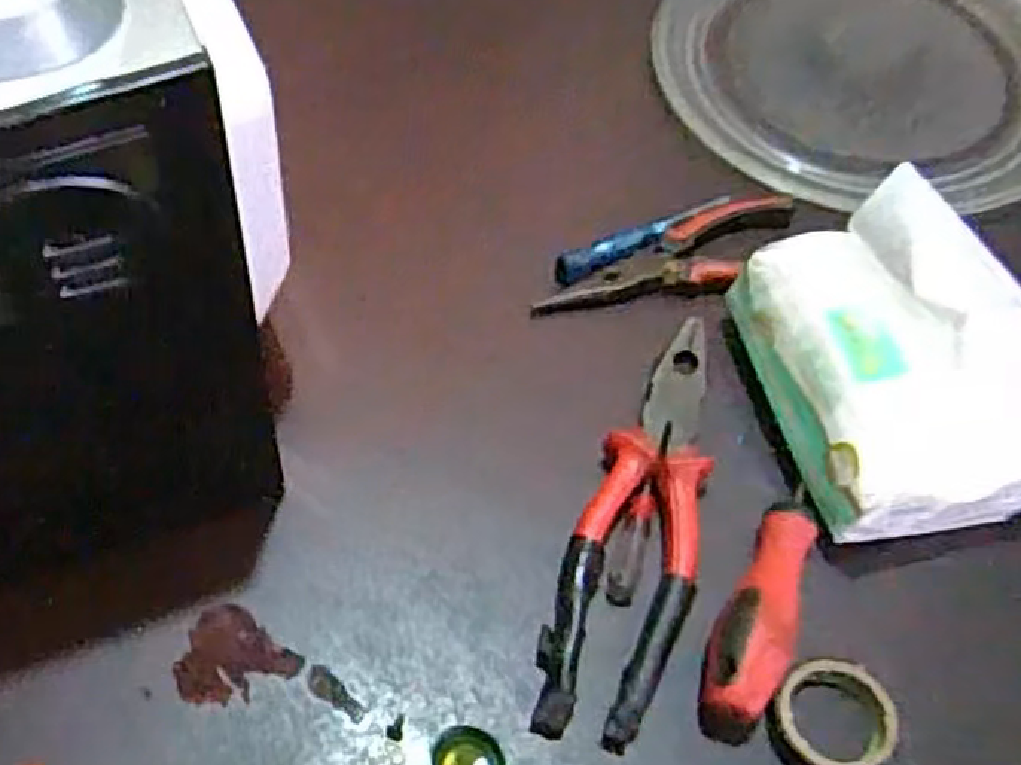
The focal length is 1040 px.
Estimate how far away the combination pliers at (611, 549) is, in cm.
47.4
